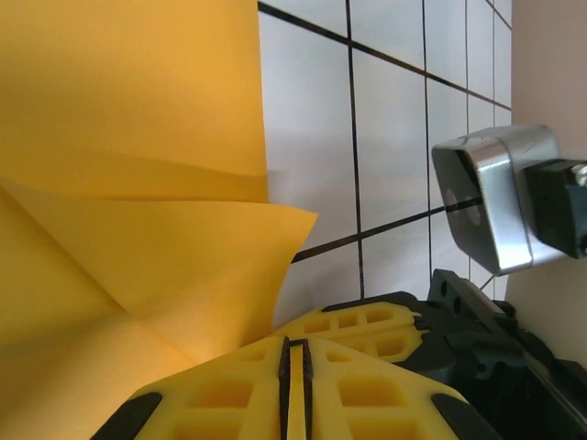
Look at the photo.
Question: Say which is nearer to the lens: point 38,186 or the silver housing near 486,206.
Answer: point 38,186

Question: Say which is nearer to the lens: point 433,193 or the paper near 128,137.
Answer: the paper near 128,137

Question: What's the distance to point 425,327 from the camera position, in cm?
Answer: approx. 12.3 cm

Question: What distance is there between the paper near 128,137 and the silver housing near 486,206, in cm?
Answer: approx. 10.5 cm

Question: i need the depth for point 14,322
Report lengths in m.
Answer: approx. 0.083 m

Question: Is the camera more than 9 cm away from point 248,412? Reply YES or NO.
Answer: NO

